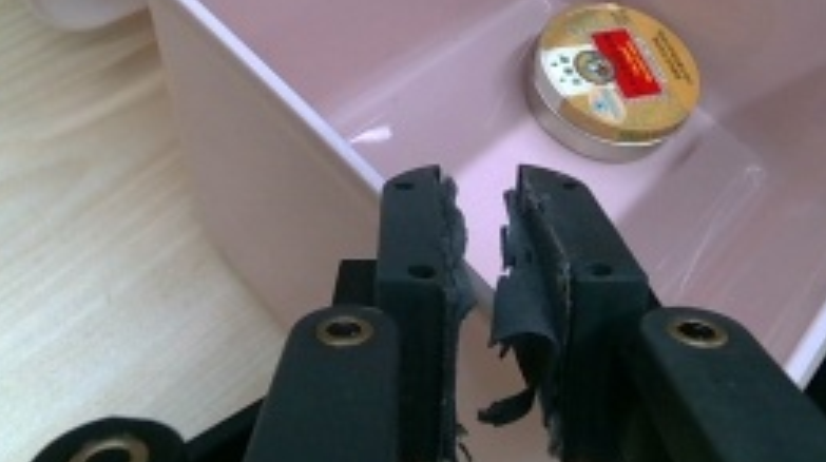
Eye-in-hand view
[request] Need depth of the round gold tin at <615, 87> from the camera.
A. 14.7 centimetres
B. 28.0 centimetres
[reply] B. 28.0 centimetres
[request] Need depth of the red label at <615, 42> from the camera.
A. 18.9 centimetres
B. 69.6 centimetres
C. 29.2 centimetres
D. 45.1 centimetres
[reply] C. 29.2 centimetres
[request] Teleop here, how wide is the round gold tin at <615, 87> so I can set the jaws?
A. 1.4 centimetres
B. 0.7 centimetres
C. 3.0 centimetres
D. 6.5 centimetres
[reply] D. 6.5 centimetres
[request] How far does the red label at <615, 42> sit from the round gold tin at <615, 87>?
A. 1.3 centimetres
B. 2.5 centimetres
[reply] B. 2.5 centimetres
